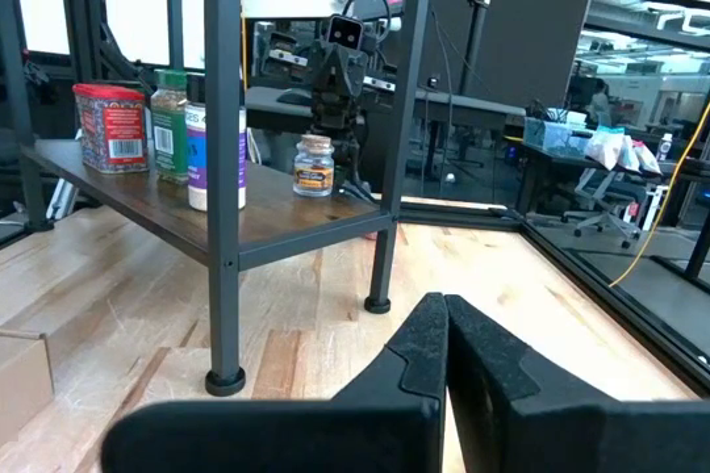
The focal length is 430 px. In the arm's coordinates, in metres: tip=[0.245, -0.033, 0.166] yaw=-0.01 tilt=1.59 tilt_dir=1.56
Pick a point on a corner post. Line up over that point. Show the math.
Corner post: pixel (222, 197)
Spot straight below the gripper: below the image
Offset right in the image ≈ -0.129 m
Offset up in the image ≈ 0.182 m
Image right, in the arm's axes = (cos(yaw), sin(yaw)) = (cos(-0.01), sin(-0.01)) = (1.000, -0.010)
Image up, in the arm's axes = (-sin(yaw), cos(yaw)) = (0.010, 1.000)
Move = offset right × image right + offset up × image up = -0.129 × (1.000, -0.010) + 0.182 × (0.010, 1.000) = (-0.127, 0.183) m
Target = tip + move = (0.245, -0.033) + (-0.127, 0.183) = (0.118, 0.150) m
Distance to move = √((-0.127)² + 0.183²) = 0.223 m
Lined up already (within 0.02 m)? 0.223 ≥ 0.02, so no
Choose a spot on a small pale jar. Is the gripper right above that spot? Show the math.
Small pale jar: pixel (314, 167)
Spot straight below the gripper: below the image
Offset right in the image ≈ -0.101 m
Offset up in the image ≈ 0.356 m
Image right, in the arm's axes = (cos(yaw), sin(yaw)) = (cos(-0.01), sin(-0.01)) = (1.000, -0.010)
Image up, in the arm's axes = (-sin(yaw), cos(yaw)) = (0.010, 1.000)
Move = offset right × image right + offset up × image up = -0.101 × (1.000, -0.010) + 0.356 × (0.010, 1.000) = (-0.097, 0.357) m
Target = tip + move = (0.245, -0.033) + (-0.097, 0.357) = (0.148, 0.324) m
Distance to move = √((-0.097)² + 0.357²) = 0.370 m
Lined up (within 0.02 m)? 0.370 ≥ 0.02, so no
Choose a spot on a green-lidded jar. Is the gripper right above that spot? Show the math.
Green-lidded jar: pixel (168, 125)
Spot straight below the gripper: below the image
Offset right in the image ≈ -0.243 m
Offset up in the image ≈ 0.334 m
Image right, in the arm's axes = (cos(yaw), sin(yaw)) = (cos(-0.01), sin(-0.01)) = (1.000, -0.010)
Image up, in the arm's axes = (-sin(yaw), cos(yaw)) = (0.010, 1.000)
Move = offset right × image right + offset up × image up = -0.243 × (1.000, -0.010) + 0.334 × (0.010, 1.000) = (-0.240, 0.336) m
Target = tip + move = (0.245, -0.033) + (-0.240, 0.336) = (0.005, 0.303) m
Distance to move = √((-0.240)² + 0.336²) = 0.413 m
Lined up (within 0.02 m)? 0.413 ≥ 0.02, so no
